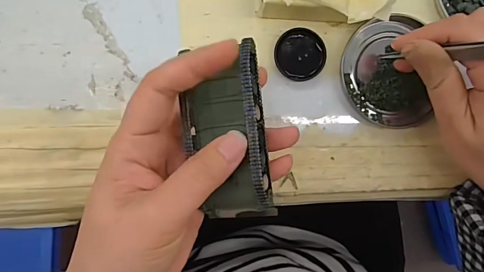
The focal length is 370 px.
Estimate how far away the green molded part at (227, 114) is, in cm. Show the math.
Edges: (243, 38), (266, 216)
Physical size ≈ 9.9 cm
Size in pixels = sqrt((266 - 243)^2 + (216 - 38)^2) = 179 px
Distance = focal length * physical size / size in pixels = 370 * 9.9 / 179 = 20.5 cm
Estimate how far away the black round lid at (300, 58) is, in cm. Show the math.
Edges: (300, 27), (300, 81)
Physical size ≈ 3.8 cm
Size in pixels = 81 - 27 = 54 px
Distance = focal length * physical size / size in pixels = 370 * 3.8 / 54 = 26.0 cm
